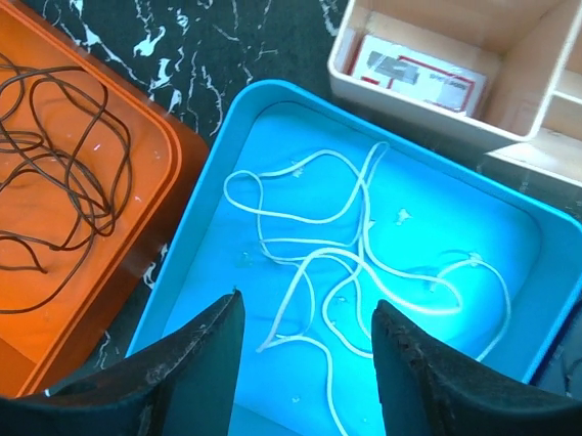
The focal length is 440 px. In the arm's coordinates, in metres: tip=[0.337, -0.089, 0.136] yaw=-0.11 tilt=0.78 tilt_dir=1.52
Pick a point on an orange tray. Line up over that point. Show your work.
Orange tray: at (7, 352)
Going straight down, the gripper lands at: (318, 260)
Error right in the picture ≈ -0.197 m
Error up in the picture ≈ -0.061 m
Picture right, in the arm's axes = (cos(yaw), sin(yaw)) = (cos(-0.11), sin(-0.11)) = (0.994, -0.110)
Picture up, in the arm's axes = (-sin(yaw), cos(yaw)) = (0.110, 0.994)
Move = error right · picture right + error up · picture up = -0.197 · (0.994, -0.110) + (-0.061) · (0.110, 0.994) = (-0.203, -0.039) m
New position = tip + move = (0.337, -0.089) + (-0.203, -0.039) = (0.134, -0.128) m
Distance to move = √((-0.203)² + (-0.039)²) = 0.207 m
Lined up to begin with (within 0.02 m)? 0.207 ≥ 0.02, so no
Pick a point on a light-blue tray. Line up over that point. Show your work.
Light-blue tray: at (474, 217)
Going straight down, the gripper lands at: (318, 260)
Error right in the picture ≈ 0.091 m
Error up in the picture ≈ 0.026 m
Picture right, in the arm's axes = (cos(yaw), sin(yaw)) = (cos(-0.11), sin(-0.11)) = (0.994, -0.110)
Picture up, in the arm's axes = (-sin(yaw), cos(yaw)) = (0.110, 0.994)
Move = error right · picture right + error up · picture up = 0.091 · (0.994, -0.110) + 0.026 · (0.110, 0.994) = (0.093, 0.016) m
New position = tip + move = (0.337, -0.089) + (0.093, 0.016) = (0.430, -0.073) m
Distance to move = √(0.093² + 0.016²) = 0.094 m
Lined up to begin with (within 0.02 m)? 0.094 ≥ 0.02, so no
